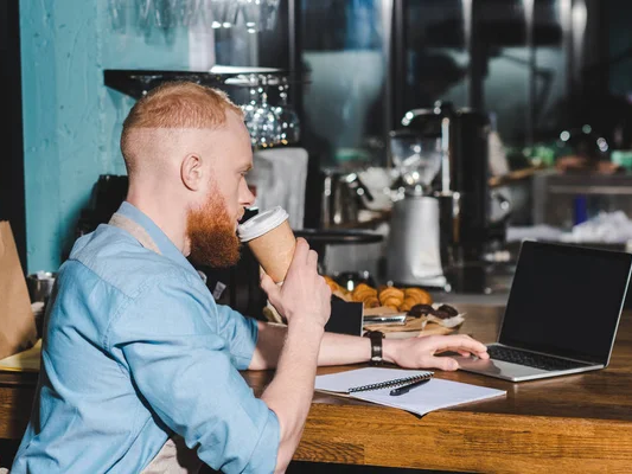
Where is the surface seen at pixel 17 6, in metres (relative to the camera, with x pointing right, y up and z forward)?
(-0.88, 0.68, 2.88)

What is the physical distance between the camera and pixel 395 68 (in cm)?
818

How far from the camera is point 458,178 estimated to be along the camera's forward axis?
402cm

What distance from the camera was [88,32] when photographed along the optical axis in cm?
291

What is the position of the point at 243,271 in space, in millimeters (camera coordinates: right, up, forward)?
(-181, -88, 2474)

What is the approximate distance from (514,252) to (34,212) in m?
2.27

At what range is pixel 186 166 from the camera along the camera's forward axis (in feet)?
5.16

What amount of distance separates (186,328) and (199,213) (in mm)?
238

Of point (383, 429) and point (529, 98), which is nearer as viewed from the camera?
point (383, 429)

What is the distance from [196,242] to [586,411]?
74cm

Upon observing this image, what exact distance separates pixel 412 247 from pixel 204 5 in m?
1.08

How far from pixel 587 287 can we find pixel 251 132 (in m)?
1.57

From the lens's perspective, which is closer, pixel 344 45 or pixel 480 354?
pixel 480 354

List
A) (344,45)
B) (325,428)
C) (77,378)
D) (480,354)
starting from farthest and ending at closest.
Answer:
1. (344,45)
2. (480,354)
3. (325,428)
4. (77,378)

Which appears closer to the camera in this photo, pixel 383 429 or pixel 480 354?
pixel 383 429

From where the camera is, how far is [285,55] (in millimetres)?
6498

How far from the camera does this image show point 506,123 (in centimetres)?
914

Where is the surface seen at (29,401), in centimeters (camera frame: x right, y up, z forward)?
(-58, -33, 198)

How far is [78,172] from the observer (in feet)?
9.63

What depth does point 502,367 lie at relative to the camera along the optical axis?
2076 mm

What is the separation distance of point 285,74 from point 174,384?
1.91 meters

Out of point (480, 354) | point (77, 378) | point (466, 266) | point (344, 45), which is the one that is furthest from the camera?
point (344, 45)

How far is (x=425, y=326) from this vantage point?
2311 millimetres
